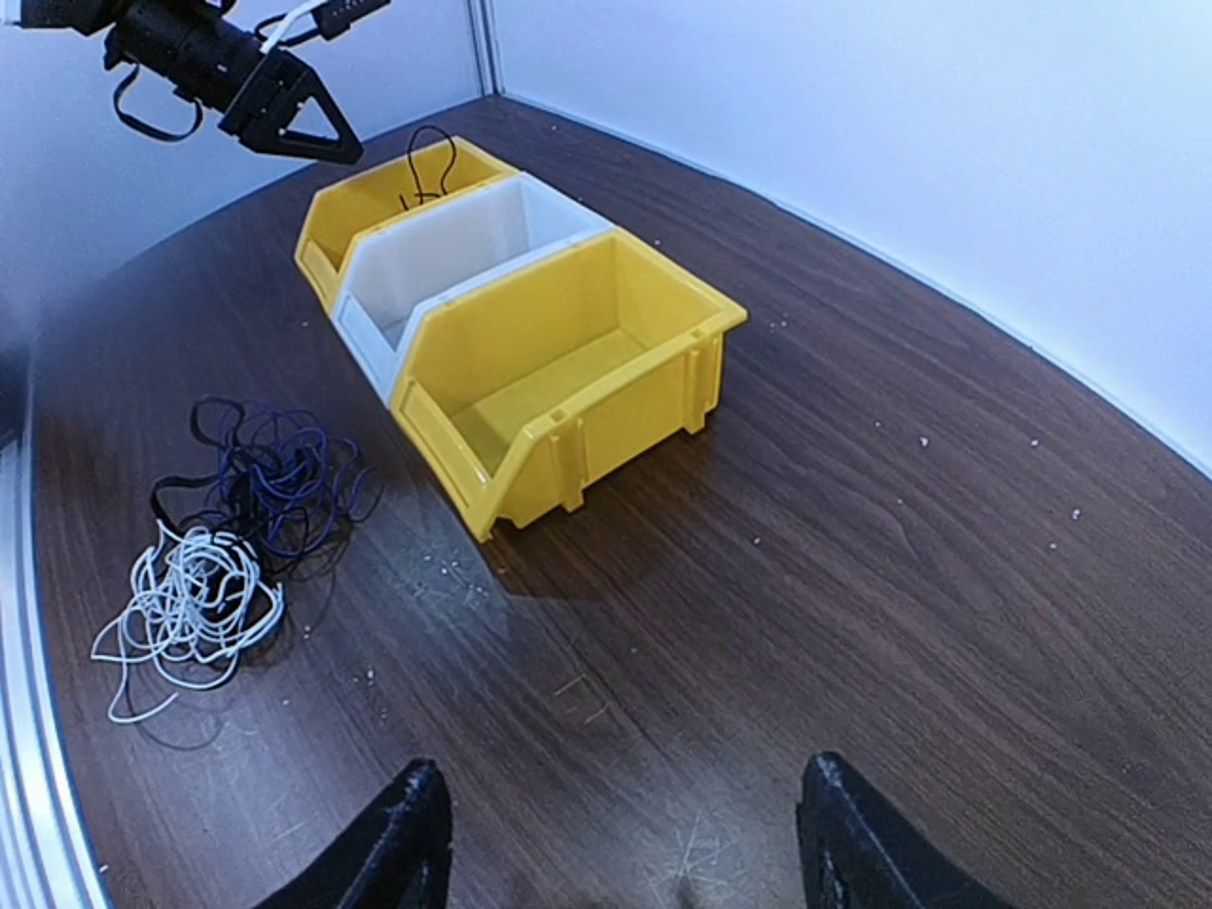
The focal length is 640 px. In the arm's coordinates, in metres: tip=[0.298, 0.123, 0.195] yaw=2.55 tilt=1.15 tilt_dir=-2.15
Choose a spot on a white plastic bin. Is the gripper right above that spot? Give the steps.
White plastic bin: at (419, 264)
Where the gripper would land: (635, 877)
Error right in the image ≈ -0.150 m
Error up in the image ≈ 0.385 m
Image right, in the arm's axes = (cos(yaw), sin(yaw)) = (cos(2.55), sin(2.55)) = (-0.830, 0.558)
Image up, in the arm's axes = (-sin(yaw), cos(yaw)) = (-0.558, -0.830)
Move = error right · image right + error up · image up = -0.150 · (-0.830, 0.558) + 0.385 · (-0.558, -0.830) = (-0.090, -0.403) m
Target = tip + move = (0.298, 0.123) + (-0.090, -0.403) = (0.208, -0.280) m
Length of the move = √((-0.090)² + (-0.403)²) = 0.413 m
Lined up (within 0.02 m)? 0.413 ≥ 0.02, so no
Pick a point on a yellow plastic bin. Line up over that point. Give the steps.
Yellow plastic bin: at (544, 377)
Where the gripper would land: (635, 877)
Error right in the image ≈ -0.053 m
Error up in the image ≈ 0.296 m
Image right, in the arm's axes = (cos(yaw), sin(yaw)) = (cos(2.55), sin(2.55)) = (-0.830, 0.558)
Image up, in the arm's axes = (-sin(yaw), cos(yaw)) = (-0.558, -0.830)
Move = error right · image right + error up · image up = -0.053 · (-0.830, 0.558) + 0.296 · (-0.558, -0.830) = (-0.121, -0.275) m
Target = tip + move = (0.298, 0.123) + (-0.121, -0.275) = (0.177, -0.152) m
Length of the move = √((-0.121)² + (-0.275)²) = 0.300 m
Lined up before the move (within 0.02 m)? 0.300 ≥ 0.02, so no
